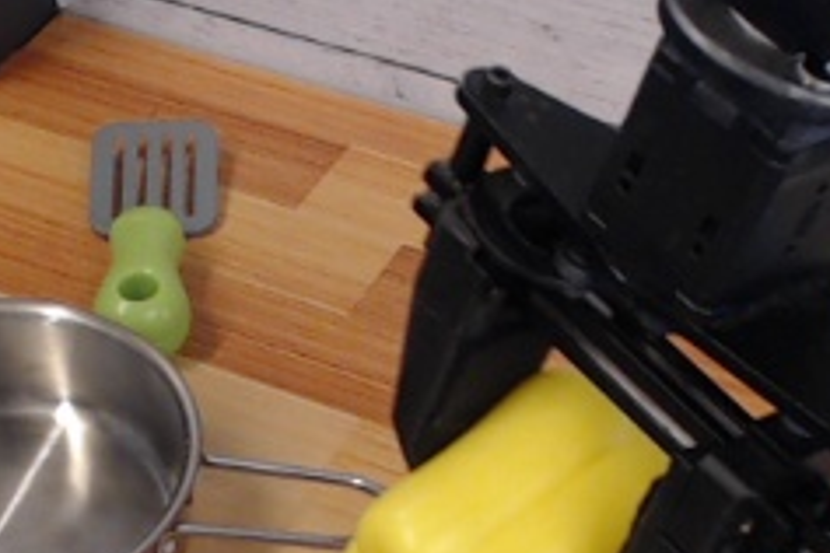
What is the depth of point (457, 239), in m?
0.354
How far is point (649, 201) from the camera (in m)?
0.324
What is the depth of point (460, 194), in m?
0.356
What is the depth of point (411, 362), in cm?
37.3
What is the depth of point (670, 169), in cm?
31.9
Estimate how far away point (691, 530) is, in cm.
33.3
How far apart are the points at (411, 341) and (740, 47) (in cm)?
9.5
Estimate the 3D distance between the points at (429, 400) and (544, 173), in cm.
5.1
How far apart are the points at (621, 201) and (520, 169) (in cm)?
3.6
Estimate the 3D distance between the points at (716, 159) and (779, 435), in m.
0.045
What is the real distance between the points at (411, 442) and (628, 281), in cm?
6.7
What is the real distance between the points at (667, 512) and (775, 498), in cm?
1.8
